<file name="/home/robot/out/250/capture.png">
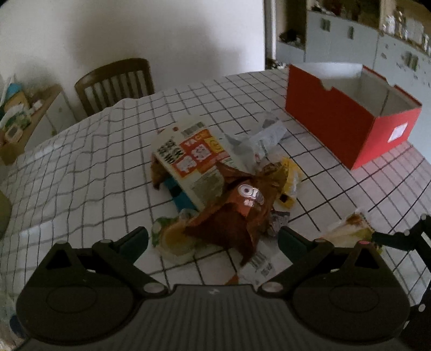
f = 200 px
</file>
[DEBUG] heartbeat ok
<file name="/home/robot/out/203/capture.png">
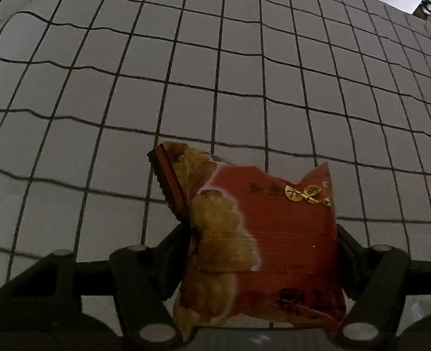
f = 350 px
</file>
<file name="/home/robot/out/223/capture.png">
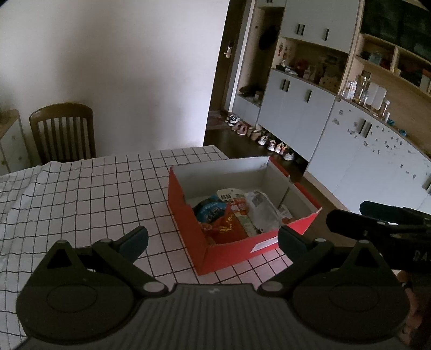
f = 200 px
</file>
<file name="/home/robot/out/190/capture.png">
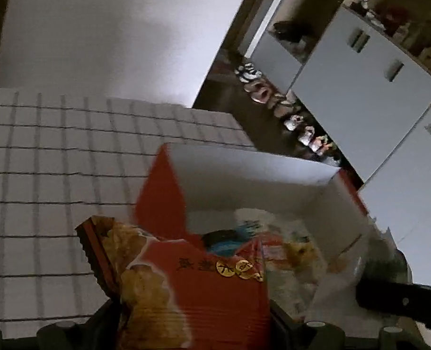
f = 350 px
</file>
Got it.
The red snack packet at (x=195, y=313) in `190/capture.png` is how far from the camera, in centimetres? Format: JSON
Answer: {"result_cm": 10.8}
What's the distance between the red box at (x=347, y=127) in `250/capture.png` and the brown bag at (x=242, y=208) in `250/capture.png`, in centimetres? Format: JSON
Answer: {"result_cm": 22.0}
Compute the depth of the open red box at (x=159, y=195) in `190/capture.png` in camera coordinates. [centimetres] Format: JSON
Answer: {"result_cm": 35.4}
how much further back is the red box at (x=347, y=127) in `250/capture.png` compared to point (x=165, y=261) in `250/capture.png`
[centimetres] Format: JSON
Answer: {"result_cm": 3.3}
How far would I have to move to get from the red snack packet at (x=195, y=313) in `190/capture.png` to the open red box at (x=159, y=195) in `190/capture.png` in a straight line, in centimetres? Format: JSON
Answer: {"result_cm": 25.2}
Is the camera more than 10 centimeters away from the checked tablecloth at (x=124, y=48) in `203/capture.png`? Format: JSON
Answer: {"result": true}
